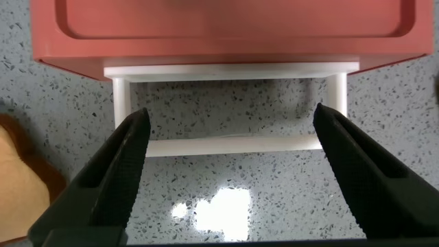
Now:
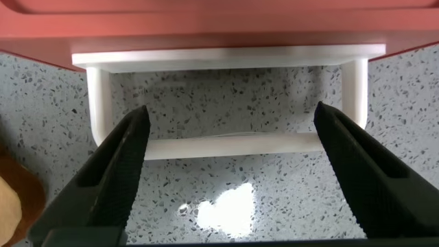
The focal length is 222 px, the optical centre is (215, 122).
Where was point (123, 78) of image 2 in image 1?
[137, 86]
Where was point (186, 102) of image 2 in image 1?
[193, 108]
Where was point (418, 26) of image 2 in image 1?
[379, 50]
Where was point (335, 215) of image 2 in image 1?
[323, 209]
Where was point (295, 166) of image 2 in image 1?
[288, 165]
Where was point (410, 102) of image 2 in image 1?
[388, 110]
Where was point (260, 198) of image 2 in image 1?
[257, 193]
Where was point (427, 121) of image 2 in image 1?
[403, 126]
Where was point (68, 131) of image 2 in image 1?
[89, 132]
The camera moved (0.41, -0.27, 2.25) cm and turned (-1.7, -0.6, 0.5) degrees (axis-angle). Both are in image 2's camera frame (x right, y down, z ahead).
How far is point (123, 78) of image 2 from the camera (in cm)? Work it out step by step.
In image 1: (137, 86)
Lens distortion: small
Without the rotation = (137, 86) rotated by (1.7, 0.6, -0.5) degrees = (139, 80)
Shift in x = 139 - 123 = 16 px
Pixels from centre = 139 - 215 = -76 px
Depth = (focal length * move right - pixels from centre * move ahead) / shift = (222 * 0.41 - (-76) * 2.25) / 16 = (91.02 - (-171)) / 16 = 262.02 / 16 = 16.4 cm
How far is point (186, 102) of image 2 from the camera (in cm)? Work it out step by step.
In image 1: (193, 108)
Lens distortion: small
Without the rotation = (193, 108) rotated by (1.7, 0.6, -0.5) degrees = (195, 102)
Shift in x = 195 - 186 = 9 px, too small to triangulate
Estimated depth ~ 15.8 cm
